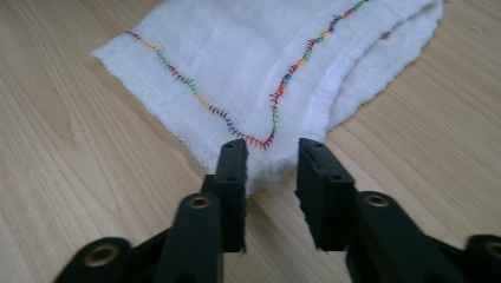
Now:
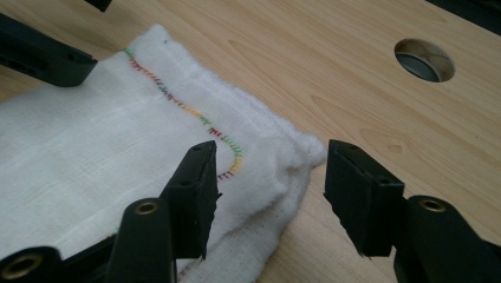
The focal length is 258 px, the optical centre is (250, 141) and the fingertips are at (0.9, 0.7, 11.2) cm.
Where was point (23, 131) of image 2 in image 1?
out of view
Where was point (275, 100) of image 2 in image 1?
out of view
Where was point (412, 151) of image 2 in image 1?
[487, 33]
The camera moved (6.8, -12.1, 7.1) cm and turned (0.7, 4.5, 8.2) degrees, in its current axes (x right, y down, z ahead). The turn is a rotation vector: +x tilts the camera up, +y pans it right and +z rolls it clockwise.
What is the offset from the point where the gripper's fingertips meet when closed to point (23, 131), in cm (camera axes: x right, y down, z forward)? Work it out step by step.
In image 1: out of view, so can't triangulate
Depth by eye ≈ 13.4 cm
Right of the camera = (x - centre x) × depth / focal length = (23 - 250) × 13.4 / 258 = -11.8 cm
Down from the camera = (y - centre y) × depth / focal length = (131 - 141) × 13.4 / 258 = -0.5 cm
Offset = (right, down, depth) - fingertips = (-11.8, -0.5, 13.4) - (0.9, 0.7, 11.2) = (-12.7, -1.2, 2.2) cm
Is that point where the fingertips would close? no
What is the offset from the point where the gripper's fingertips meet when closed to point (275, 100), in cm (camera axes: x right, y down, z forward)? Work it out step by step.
In image 1: out of view, so can't triangulate
Depth by eye ≈ 17.2 cm
Right of the camera = (x - centre x) × depth / focal length = (275 - 250) × 17.2 / 258 = 1.7 cm
Down from the camera = (y - centre y) × depth / focal length = (100 - 141) × 17.2 / 258 = -2.7 cm
Offset = (right, down, depth) - fingertips = (1.7, -2.7, 17.2) - (0.9, 0.7, 11.2) = (0.8, -3.4, 6.0) cm
Is that point where the fingertips would close? no
